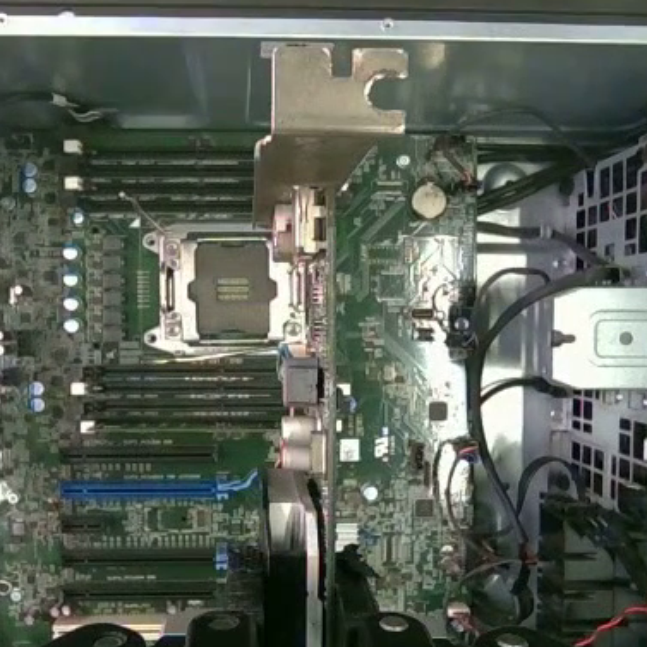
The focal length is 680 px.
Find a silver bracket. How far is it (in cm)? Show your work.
Pixel: (620, 338)
Opposite edges: (640, 289), (640, 386)
Size in the image = 386 - 289 = 97 px
Actual size ≈ 4.7 cm
Depth = focal length * actual size / size in the image = 680 * 4.7 / 97 = 32.9 cm
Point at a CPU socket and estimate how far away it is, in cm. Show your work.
Pixel: (227, 297)
Opposite edges: (161, 291), (291, 289)
Size in the image = sqrt((291 - 161)^2 + (291 - 289)^2) = 130 px
Actual size ≈ 7.5 cm
Depth = focal length * actual size / size in the image = 680 * 7.5 / 130 = 39.2 cm
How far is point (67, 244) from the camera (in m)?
0.386
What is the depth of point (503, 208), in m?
0.410
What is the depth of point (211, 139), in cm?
38.4
